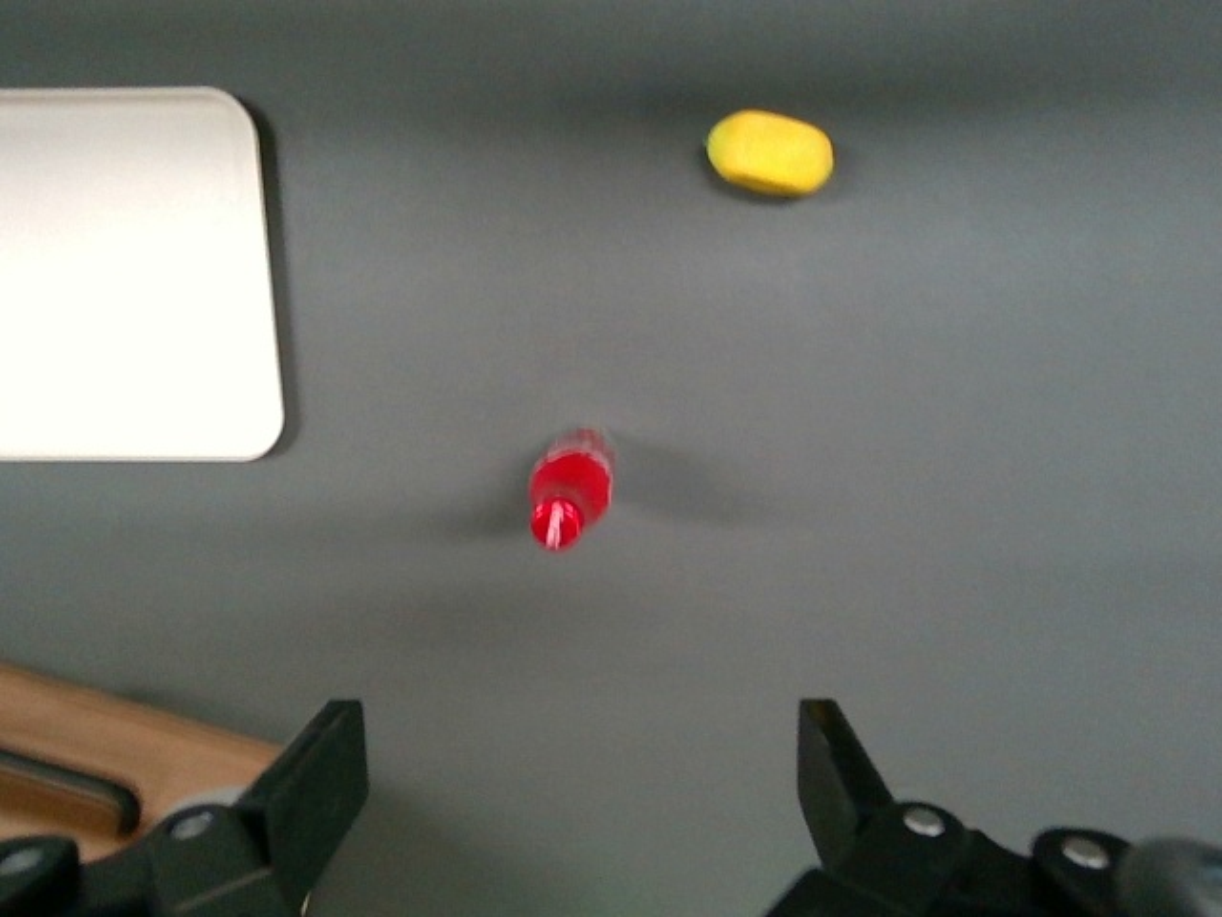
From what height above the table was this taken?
~556mm
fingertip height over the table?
~416mm
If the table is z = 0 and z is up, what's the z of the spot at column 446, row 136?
~0mm
